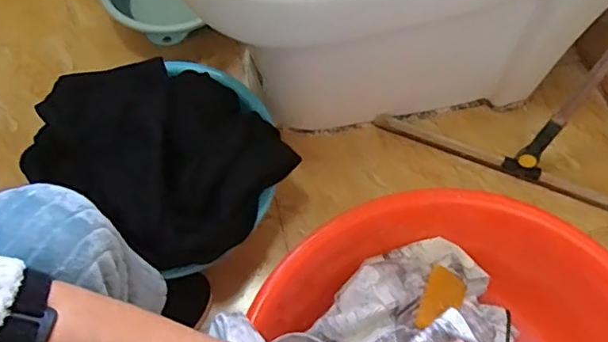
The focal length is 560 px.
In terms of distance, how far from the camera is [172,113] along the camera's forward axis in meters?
0.77

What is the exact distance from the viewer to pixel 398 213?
73.1 centimetres

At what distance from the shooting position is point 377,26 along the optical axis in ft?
2.29

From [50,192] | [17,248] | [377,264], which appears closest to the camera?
[17,248]

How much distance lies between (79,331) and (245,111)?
529mm

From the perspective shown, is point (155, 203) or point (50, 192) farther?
point (155, 203)

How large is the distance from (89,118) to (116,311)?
47.7 centimetres

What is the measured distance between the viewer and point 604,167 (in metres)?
0.95

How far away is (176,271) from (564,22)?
64.6 centimetres

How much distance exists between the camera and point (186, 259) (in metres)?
0.74

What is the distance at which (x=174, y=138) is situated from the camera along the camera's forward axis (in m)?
0.77

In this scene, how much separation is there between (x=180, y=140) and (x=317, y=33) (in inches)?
9.58

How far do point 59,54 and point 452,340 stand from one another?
91.3 centimetres

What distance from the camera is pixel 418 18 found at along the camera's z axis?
0.71 m

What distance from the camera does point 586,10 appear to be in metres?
0.78

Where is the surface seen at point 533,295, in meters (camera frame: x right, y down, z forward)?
(0.322, 0.175, 0.790)

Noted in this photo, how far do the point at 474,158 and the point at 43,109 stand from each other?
0.66m

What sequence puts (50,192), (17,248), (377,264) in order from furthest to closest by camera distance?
1. (377,264)
2. (50,192)
3. (17,248)

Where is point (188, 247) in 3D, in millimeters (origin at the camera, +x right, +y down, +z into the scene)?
(-148, 98, 717)

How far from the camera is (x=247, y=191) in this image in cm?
76.6

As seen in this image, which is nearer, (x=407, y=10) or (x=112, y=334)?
(x=112, y=334)

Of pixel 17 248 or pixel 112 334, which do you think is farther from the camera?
pixel 17 248

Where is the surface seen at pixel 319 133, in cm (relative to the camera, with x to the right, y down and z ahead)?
(2.7, -6.4, 95.6)
